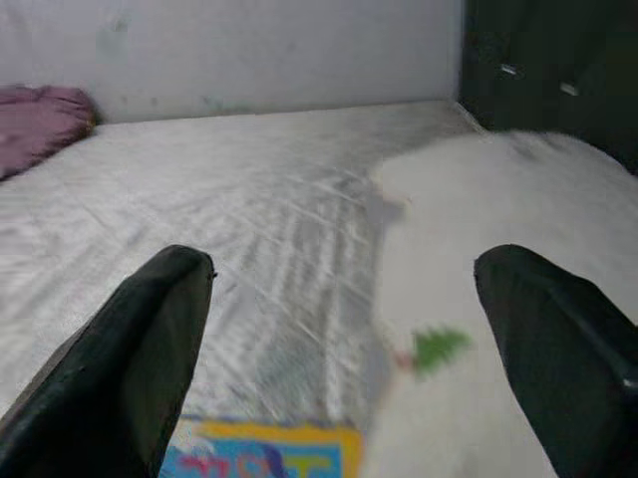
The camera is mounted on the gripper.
What's the extra depth of the spot at pixel column 293, row 162 beyond the spot at pixel column 572, row 293?
895 mm
What's the extra depth of the spot at pixel column 533, row 187 beyond the spot at pixel column 538, row 291?
298 mm
What's the extra depth of the spot at pixel column 483, row 421 beyond the spot at pixel column 155, row 335?
166 mm
How far does the camera sit from the spot at pixel column 392, row 338?
329 mm
Determine the distance from the spot at pixel column 572, row 293 to the spot at pixel column 293, row 162.
920 mm
